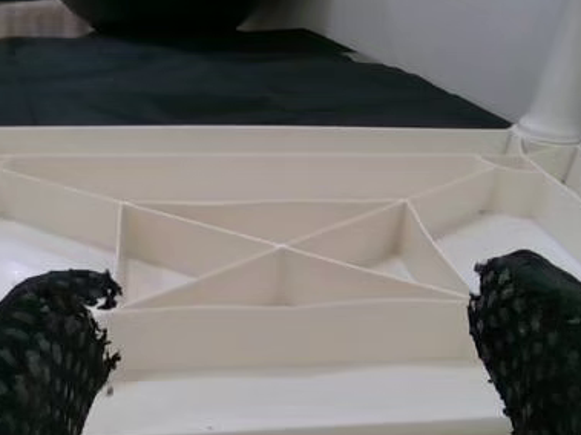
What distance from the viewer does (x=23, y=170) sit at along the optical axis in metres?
0.352

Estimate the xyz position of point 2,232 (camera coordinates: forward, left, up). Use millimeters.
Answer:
(329, 159, -7)

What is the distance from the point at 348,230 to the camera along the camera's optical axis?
303 mm

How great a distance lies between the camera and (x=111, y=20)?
0.882 metres

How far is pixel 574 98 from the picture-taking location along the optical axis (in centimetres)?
45.2

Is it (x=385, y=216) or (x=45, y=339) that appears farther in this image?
(x=385, y=216)

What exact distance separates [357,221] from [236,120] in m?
0.337

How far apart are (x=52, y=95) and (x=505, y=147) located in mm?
451

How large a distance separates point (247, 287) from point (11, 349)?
0.651 feet

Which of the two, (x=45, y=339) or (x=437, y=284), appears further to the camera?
(x=437, y=284)

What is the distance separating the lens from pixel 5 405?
0.210 feet

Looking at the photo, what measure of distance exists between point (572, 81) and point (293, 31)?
572mm

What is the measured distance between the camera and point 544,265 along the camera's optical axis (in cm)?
9.0

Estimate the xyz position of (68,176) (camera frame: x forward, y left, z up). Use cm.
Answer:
(35.6, 13.1, 2.5)

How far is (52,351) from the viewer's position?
0.250ft

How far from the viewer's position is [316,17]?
0.954 metres

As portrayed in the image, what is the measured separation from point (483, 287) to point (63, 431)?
0.213ft

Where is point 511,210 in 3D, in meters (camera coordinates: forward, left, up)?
(0.397, -0.136, 0.004)

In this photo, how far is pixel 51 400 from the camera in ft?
0.241

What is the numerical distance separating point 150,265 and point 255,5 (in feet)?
2.350
